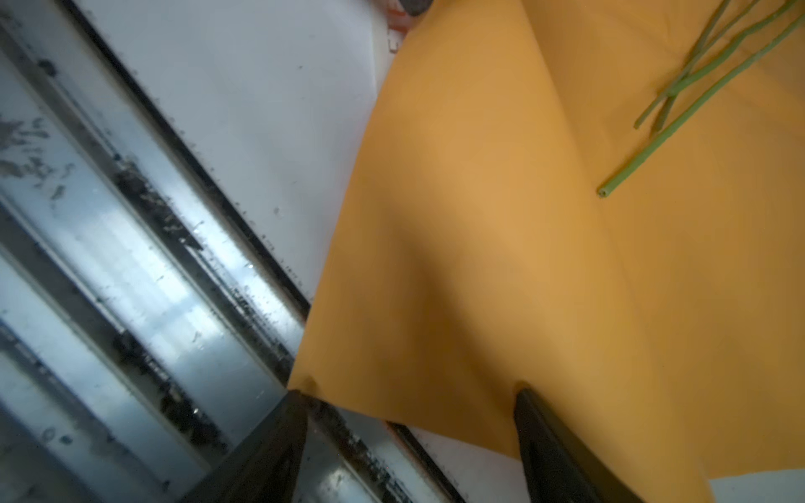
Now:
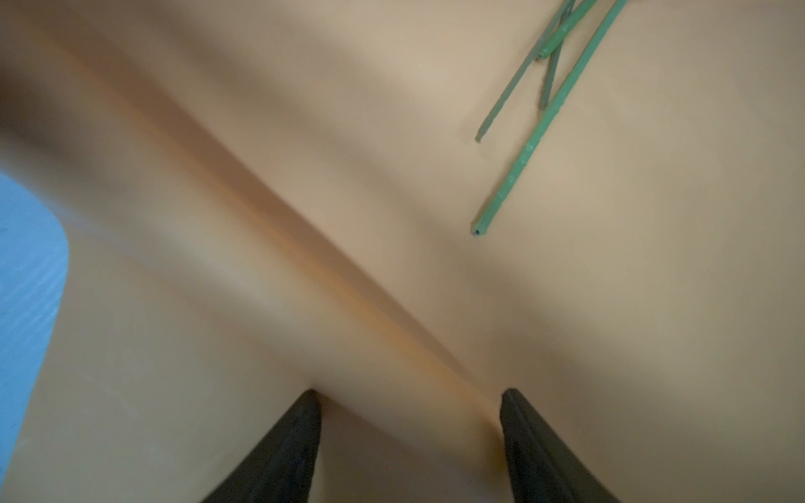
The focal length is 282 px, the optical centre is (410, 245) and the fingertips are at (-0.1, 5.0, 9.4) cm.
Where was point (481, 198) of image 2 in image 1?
[605, 174]
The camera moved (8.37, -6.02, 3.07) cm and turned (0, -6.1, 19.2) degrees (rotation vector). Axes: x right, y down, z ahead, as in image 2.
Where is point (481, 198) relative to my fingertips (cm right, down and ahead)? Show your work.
Same point in image 1: (605, 174)
Lens distortion: small
Without the rotation = (605, 174) rotated by (0, 6.1, -19.2) degrees = (614, 98)
Shift in x = 614 − 481 = 133 px
Pixels from centre = 614 − 410 = 204 px
Depth = (focal length × move right − pixels from centre × move ahead) / shift = (282 × 8.37 − 204 × 3.07) / 133 = (2360.34 − 626.28) / 133 = 1734.06 / 133 = 13.0 cm
Right of the camera ≈ 3.3 cm
Down from the camera ≈ -2.0 cm
From the fingertips = (right, down, depth) − fingertips = (3.3, -2.0, 13.0) − (-0.1, 5.0, 9.4) = (3.4, -7.0, 3.6) cm
Between the fingers? no
